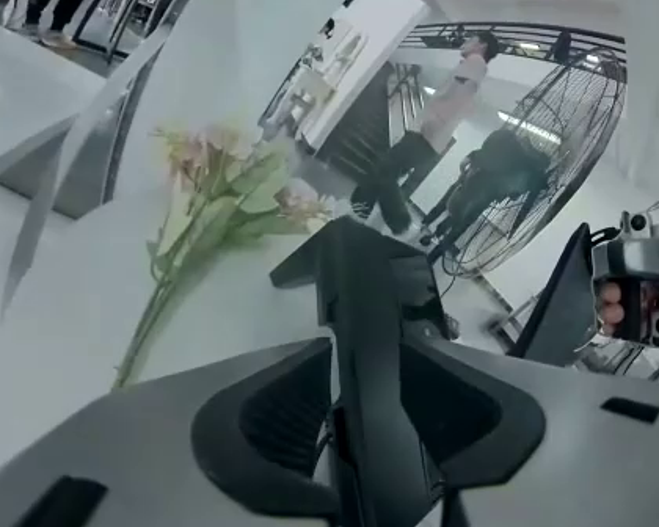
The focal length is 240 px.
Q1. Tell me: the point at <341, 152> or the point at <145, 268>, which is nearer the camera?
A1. Of the point at <341, 152> and the point at <145, 268>, the lower depth value goes to the point at <145, 268>.

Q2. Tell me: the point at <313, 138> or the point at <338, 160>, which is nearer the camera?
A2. Of the point at <313, 138> and the point at <338, 160>, the lower depth value goes to the point at <313, 138>.

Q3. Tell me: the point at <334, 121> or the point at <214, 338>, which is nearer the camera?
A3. Of the point at <334, 121> and the point at <214, 338>, the lower depth value goes to the point at <214, 338>.

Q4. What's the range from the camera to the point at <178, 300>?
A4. The point at <178, 300> has a depth from the camera of 0.15 m.

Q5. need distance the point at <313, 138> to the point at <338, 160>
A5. The straight-line distance between the point at <313, 138> and the point at <338, 160> is 0.47 m.

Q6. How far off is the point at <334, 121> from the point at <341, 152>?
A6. A string stretched from the point at <341, 152> to the point at <334, 121> would measure 0.53 m.

